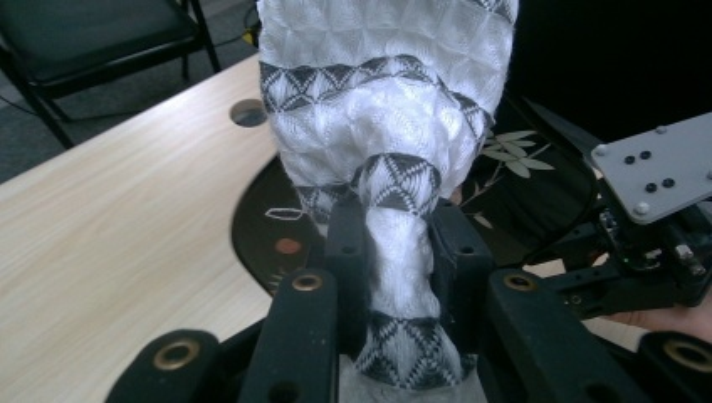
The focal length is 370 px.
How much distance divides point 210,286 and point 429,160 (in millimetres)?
296

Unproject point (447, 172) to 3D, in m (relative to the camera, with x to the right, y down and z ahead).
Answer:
(0.023, -0.008, 0.094)

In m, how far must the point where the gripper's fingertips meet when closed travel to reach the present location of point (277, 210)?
0.278

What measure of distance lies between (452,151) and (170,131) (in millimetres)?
410

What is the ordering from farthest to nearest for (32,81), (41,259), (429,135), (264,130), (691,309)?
1. (32,81)
2. (264,130)
3. (41,259)
4. (691,309)
5. (429,135)

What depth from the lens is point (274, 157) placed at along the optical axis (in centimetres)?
41.5

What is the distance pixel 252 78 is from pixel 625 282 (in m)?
0.453

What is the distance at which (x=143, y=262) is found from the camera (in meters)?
0.334

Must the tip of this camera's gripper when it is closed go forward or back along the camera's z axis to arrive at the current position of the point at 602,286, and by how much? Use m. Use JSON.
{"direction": "forward", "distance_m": 0.106}

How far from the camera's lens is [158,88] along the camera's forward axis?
1.270 metres

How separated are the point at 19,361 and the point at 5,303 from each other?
5.5 cm

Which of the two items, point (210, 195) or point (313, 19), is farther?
point (210, 195)

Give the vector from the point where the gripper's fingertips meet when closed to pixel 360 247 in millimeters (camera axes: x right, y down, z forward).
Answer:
(-9, 2, -35)

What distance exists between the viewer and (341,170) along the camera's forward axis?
104 millimetres

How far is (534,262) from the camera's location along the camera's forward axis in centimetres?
27.9

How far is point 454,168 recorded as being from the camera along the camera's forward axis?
0.096 metres

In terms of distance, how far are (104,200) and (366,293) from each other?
38.1 cm

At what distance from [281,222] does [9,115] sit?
1285 millimetres

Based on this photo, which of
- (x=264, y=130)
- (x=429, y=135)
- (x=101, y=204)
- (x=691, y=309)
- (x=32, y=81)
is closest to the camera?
(x=429, y=135)

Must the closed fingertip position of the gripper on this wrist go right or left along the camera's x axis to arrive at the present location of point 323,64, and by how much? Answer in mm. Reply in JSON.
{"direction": "left", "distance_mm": 19}

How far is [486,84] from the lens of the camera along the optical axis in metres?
0.097

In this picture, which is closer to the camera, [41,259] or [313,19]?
[313,19]

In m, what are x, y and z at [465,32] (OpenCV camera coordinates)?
(0.028, -0.044, 0.094)

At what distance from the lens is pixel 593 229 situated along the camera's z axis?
0.802 ft

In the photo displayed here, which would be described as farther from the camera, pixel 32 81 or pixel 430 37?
pixel 32 81

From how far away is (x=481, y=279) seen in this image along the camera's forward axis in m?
0.076

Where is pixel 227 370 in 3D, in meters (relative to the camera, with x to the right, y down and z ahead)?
(-0.022, 0.029, 0.063)
